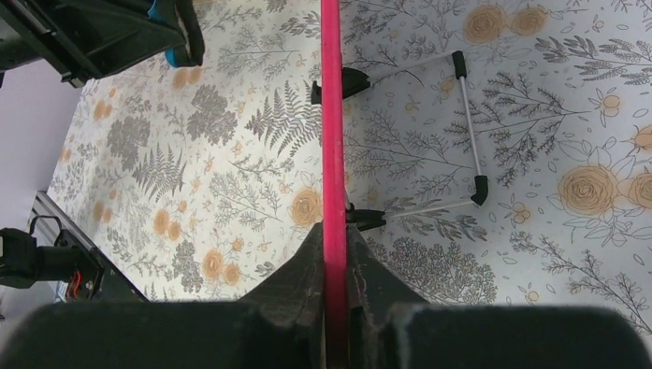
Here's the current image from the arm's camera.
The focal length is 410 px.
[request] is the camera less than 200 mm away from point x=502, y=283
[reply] No
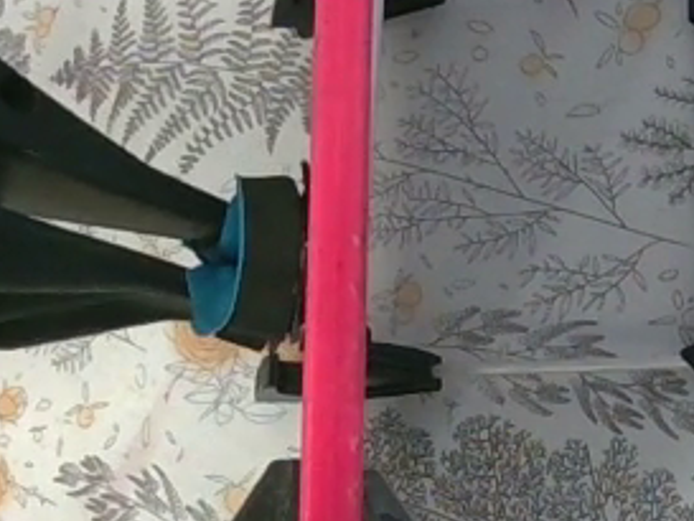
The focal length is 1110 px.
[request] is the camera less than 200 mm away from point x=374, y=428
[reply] No
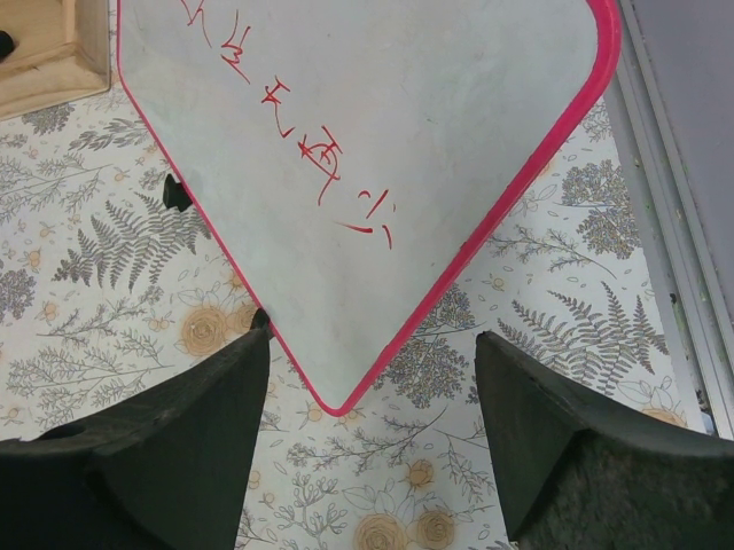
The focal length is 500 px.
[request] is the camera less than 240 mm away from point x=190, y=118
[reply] No
